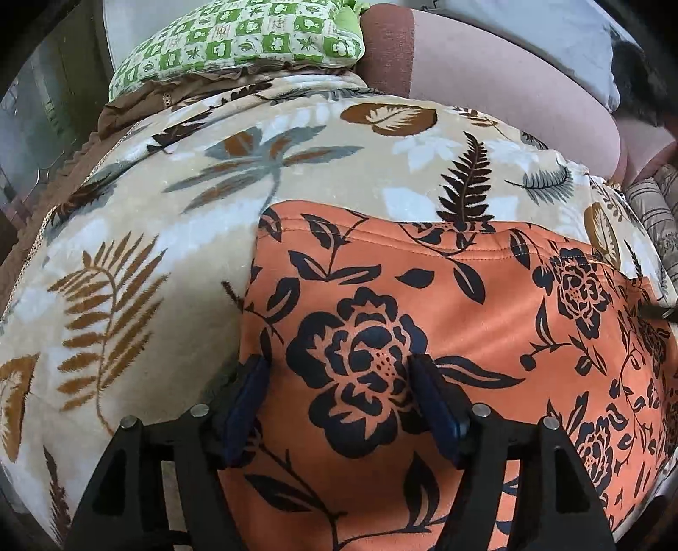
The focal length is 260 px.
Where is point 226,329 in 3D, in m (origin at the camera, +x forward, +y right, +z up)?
(0.131, -0.060, -0.021)

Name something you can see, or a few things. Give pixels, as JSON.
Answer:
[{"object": "quilted green checked cotton-like pillow", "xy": [237, 43]}]

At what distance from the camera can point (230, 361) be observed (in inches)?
4.82

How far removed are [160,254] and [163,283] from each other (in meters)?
0.028

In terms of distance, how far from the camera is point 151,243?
0.161 m

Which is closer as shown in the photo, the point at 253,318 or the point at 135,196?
the point at 253,318

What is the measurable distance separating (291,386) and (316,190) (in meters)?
0.152

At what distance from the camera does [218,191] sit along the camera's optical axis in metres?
0.191

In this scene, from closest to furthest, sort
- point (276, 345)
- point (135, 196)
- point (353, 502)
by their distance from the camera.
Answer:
1. point (353, 502)
2. point (276, 345)
3. point (135, 196)

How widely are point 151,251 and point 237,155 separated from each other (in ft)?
0.419

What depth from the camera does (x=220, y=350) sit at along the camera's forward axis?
0.409 ft

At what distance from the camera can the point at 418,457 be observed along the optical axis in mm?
89

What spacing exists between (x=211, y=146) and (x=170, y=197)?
0.087m

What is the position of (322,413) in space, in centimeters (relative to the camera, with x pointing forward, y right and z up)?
(9.8, -0.6, -5.0)

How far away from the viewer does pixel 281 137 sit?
23.9 cm

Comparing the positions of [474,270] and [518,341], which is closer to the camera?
[518,341]

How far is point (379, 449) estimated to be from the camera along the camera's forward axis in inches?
3.60

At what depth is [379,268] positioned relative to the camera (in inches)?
5.46
